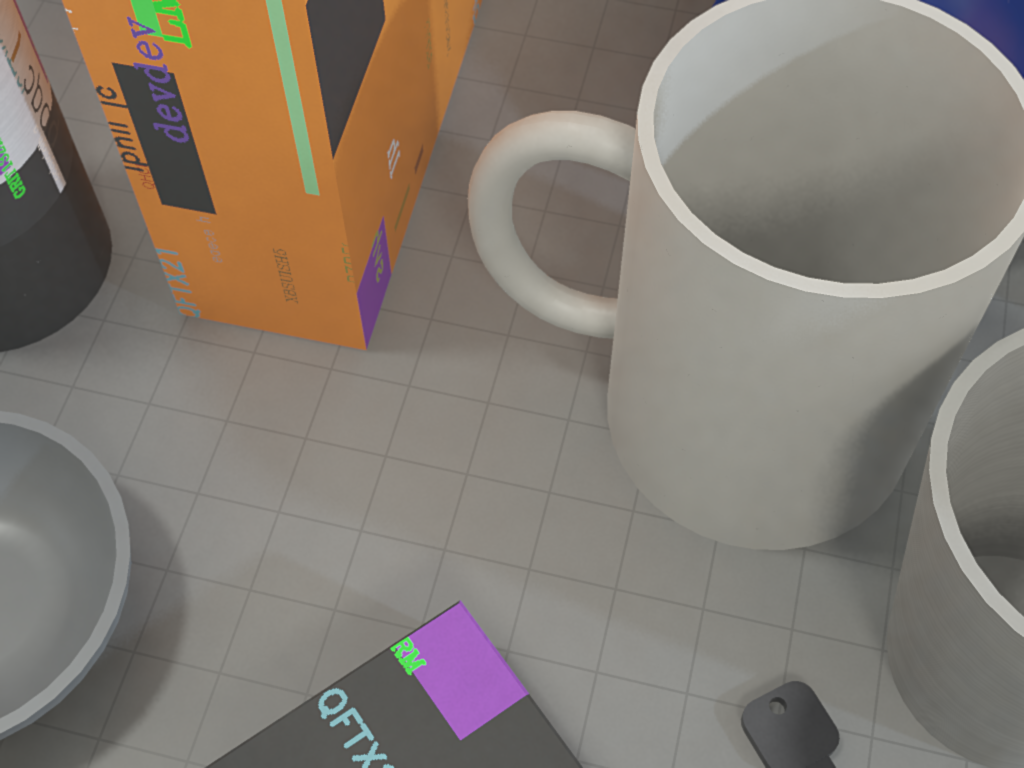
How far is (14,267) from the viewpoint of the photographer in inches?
13.61

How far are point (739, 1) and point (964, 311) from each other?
3.02 inches

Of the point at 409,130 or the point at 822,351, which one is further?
the point at 409,130

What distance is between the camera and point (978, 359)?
267 millimetres

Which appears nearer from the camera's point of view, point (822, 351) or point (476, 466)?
point (822, 351)

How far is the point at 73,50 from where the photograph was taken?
42.4 centimetres

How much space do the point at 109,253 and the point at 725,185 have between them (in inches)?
6.59

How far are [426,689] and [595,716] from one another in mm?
46

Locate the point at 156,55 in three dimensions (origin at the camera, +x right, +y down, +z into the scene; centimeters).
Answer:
(-7.2, -6.6, 28.6)

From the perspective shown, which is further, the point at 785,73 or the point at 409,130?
the point at 409,130

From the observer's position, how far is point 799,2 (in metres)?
0.29

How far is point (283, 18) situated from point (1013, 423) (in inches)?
6.59

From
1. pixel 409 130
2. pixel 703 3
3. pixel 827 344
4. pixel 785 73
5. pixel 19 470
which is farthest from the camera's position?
pixel 703 3

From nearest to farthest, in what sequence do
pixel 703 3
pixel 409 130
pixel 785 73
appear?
1. pixel 785 73
2. pixel 409 130
3. pixel 703 3

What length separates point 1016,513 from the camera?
320mm

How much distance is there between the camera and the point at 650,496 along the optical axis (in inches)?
13.57

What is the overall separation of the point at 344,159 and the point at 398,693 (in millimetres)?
116

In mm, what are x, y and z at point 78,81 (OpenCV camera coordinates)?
(-128, -89, 418)

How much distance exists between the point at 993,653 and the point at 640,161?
110mm

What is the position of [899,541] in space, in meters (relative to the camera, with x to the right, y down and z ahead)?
(0.093, 0.038, 0.341)

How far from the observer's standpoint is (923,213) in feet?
1.05

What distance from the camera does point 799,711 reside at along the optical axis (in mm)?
316

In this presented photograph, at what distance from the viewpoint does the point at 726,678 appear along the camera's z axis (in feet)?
1.06
